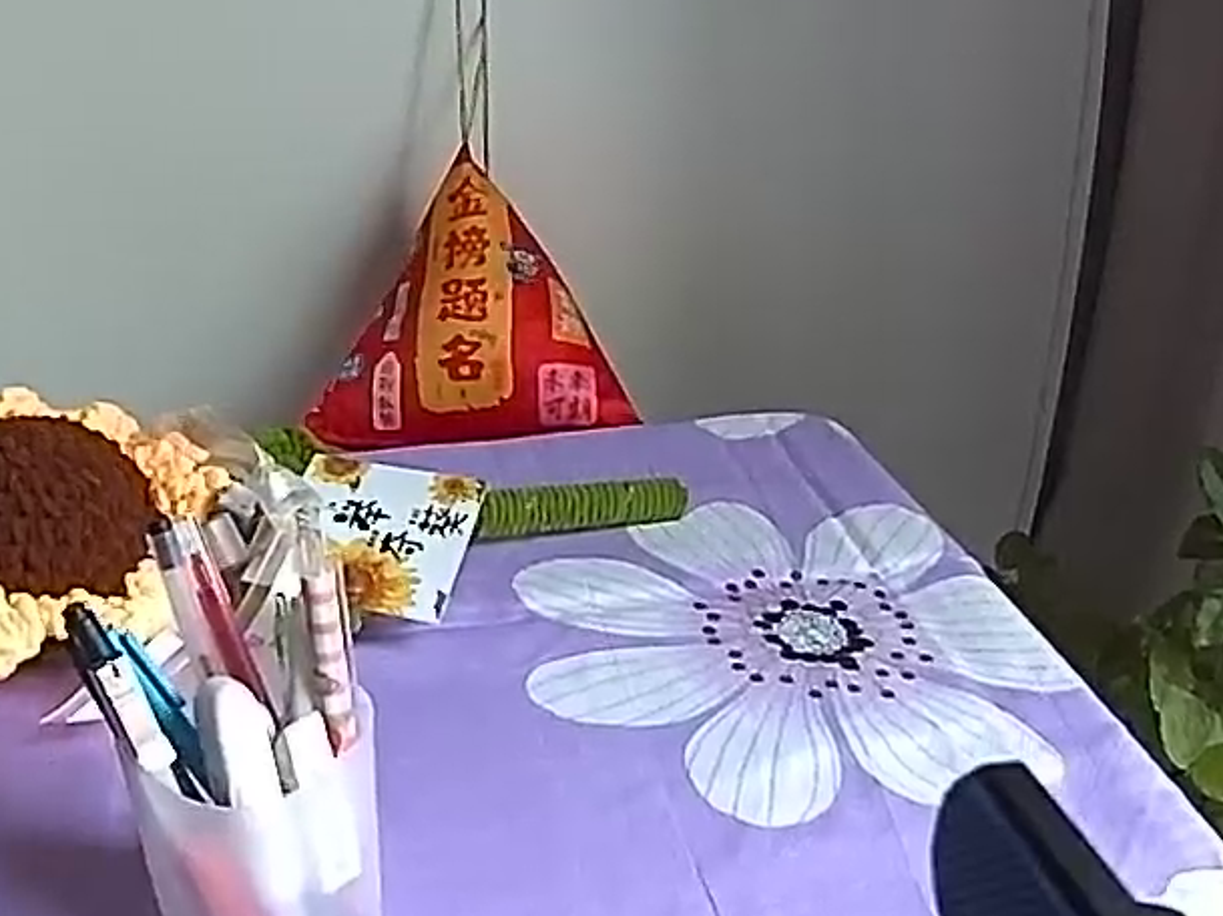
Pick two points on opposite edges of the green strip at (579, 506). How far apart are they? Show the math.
Actual size: about 11.1 cm
Endpoints: (478, 517), (690, 496)
Size in the image = sqrt((690 - 478)^2 + (517 - 496)^2) = 213 px
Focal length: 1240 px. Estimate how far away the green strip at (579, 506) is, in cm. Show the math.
Distance = focal length * actual size / size in the image = 1240 * 11.1 / 213 = 64.6 cm
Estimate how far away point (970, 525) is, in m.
1.074
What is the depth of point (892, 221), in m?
0.925
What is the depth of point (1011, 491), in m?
1.068
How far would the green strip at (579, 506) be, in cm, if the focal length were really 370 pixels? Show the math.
Distance = focal length * actual size / size in the image = 370 * 11.1 / 213 = 19.3 cm
